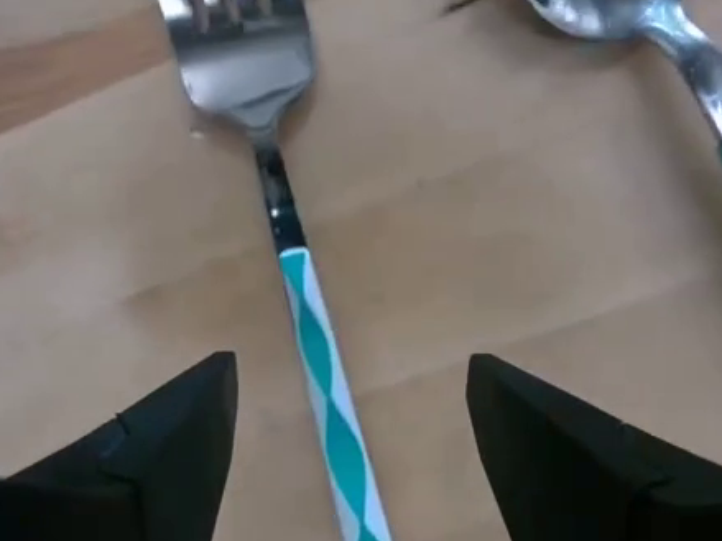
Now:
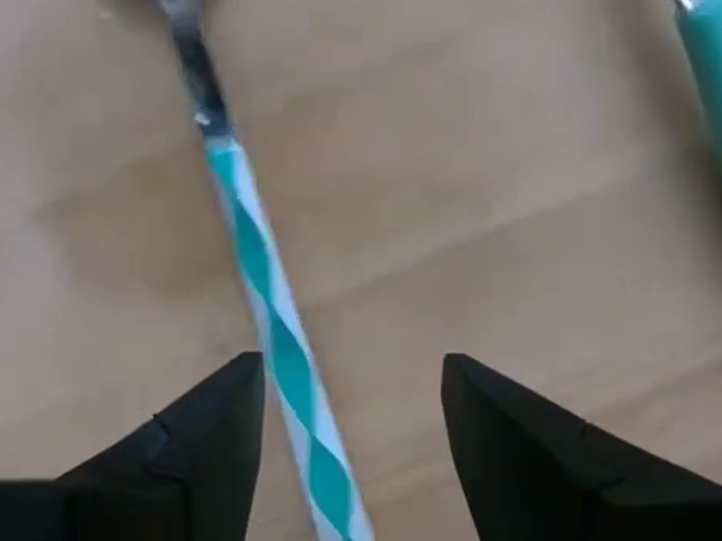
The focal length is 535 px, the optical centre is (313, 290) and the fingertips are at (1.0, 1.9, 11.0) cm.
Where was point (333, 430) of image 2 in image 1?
[380, 515]
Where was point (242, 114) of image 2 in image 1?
[311, 219]
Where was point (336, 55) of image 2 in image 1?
[399, 170]
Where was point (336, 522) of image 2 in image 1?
out of view
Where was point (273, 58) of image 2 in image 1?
[341, 171]
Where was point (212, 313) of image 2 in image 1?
[273, 397]
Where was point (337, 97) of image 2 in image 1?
[401, 206]
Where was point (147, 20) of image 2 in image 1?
[230, 140]
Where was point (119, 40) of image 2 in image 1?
[206, 157]
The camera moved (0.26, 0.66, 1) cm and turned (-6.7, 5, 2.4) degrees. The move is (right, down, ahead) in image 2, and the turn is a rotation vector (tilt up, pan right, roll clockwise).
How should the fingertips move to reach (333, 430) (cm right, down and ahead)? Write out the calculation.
Match in image 1: (380, 515)
Lens distortion: small, but there's too little parallax to triangulate reliably
Estimated depth ≈ 14.1 cm
Right of the camera = (x − centre x) × depth / focal length = (333 − 313) × 14.1 / 535 = 0.5 cm
Down from the camera = (y − centre y) × depth / focal length = (430 − 290) × 14.1 / 535 = 3.7 cm
From the fingertips = (right, down, depth) − fingertips = (0.5, 3.7, 14.1) − (1.0, 1.9, 11.0) = (-0.5, 1.8, 3.1) cm
Would closing now pinch that exact spot? no
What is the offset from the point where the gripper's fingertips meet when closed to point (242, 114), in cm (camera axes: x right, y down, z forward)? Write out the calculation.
Match in image 1: (311, 219)
Lens distortion: small
Corrected for the turn = (311, 219) rotated by (6.7, -5, -2.4) degrees = (259, 155)
Shift in y = 155 − 114 = 41 px
Pixels from centre = 155 − 290 = -135 px
Depth = (focal length × move down − pixels from centre × move ahead) / shift = (535 × 0.66 − (-135) × 1) / 41 = (353.1 − (-135)) / 41 = 488.1 / 41 = 11.9 cm
Right of the camera = (x − centre x) × depth / focal length = (242 − 313) × 11.9 / 535 = -1.6 cm
Down from the camera = (y − centre y) × depth / focal length = (114 − 290) × 11.9 / 535 = -3.9 cm
From the fingertips = (right, down, depth) − fingertips = (-1.6, -3.9, 11.9) − (1.0, 1.9, 11.0) = (-2.6, -5.8, 0.9) cm
Would closing now pinch that exact spot? no
